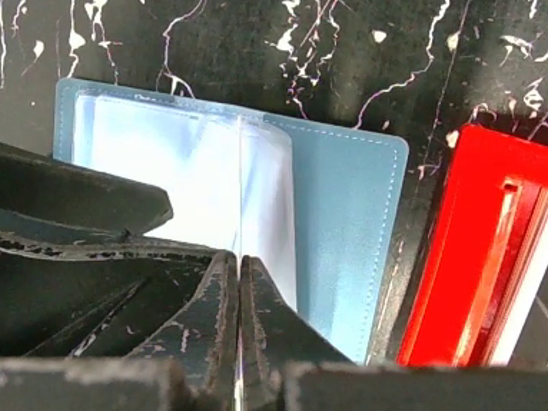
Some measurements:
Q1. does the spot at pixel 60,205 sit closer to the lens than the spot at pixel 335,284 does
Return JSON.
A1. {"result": true}

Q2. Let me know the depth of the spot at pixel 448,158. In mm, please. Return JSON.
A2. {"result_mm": 218}

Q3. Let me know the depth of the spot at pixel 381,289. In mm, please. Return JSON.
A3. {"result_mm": 238}

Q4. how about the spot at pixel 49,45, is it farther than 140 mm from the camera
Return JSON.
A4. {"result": true}

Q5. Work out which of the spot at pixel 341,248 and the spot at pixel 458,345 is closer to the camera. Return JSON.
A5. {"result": "spot at pixel 458,345"}

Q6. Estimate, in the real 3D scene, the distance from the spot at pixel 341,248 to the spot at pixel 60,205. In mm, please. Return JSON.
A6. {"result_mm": 114}

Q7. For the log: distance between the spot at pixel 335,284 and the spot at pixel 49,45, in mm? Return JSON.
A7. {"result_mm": 169}

